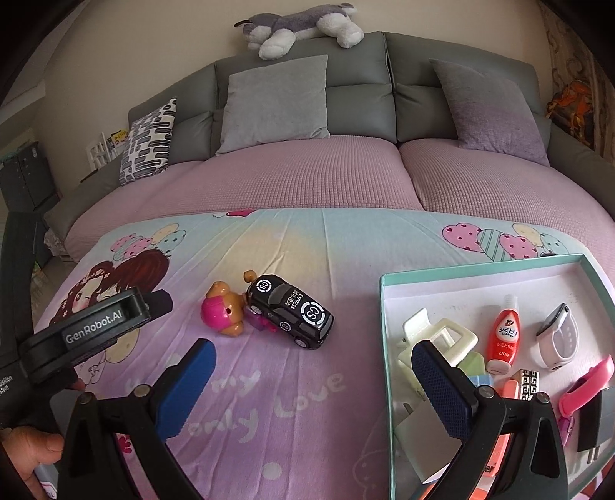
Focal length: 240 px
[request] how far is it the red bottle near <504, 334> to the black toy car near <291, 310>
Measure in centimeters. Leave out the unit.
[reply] 16.7
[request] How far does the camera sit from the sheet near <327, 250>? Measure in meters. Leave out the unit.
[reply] 0.263
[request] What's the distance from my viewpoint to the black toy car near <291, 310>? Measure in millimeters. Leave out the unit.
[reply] 169
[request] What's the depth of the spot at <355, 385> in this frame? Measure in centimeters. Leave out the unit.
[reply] 15.5
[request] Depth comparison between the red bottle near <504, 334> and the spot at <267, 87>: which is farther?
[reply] spot at <267, 87>
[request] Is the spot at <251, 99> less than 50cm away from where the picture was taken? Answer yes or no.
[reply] no
